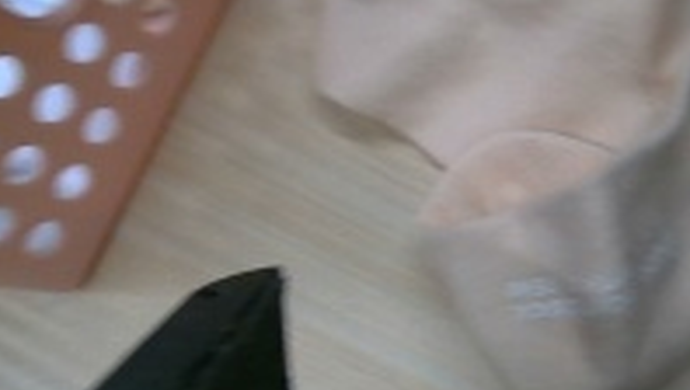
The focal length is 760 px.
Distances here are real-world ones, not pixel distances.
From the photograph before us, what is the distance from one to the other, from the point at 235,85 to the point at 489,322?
0.315 ft

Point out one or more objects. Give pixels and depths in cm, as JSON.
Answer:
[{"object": "sock", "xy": [635, 252], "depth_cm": 14.5}]

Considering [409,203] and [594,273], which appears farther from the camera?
[409,203]

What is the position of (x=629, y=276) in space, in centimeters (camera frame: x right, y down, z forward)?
(5.7, 1.6, 14.4)

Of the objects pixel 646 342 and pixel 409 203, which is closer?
pixel 646 342

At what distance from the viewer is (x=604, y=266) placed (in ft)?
0.48

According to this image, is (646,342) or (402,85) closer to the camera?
(646,342)

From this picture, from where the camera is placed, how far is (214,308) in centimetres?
8.6

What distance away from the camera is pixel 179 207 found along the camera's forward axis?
208mm

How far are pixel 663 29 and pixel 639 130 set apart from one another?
25 mm

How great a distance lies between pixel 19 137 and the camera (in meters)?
0.17

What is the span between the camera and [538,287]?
0.500 feet

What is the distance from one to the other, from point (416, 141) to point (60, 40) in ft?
0.26

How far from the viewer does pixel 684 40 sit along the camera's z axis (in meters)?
0.17

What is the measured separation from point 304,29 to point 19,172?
7.6cm

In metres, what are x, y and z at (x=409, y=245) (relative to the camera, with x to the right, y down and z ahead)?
(0.016, 0.012, 0.182)

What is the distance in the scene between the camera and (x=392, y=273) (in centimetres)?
18.2

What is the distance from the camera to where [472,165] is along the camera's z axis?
7.10 inches
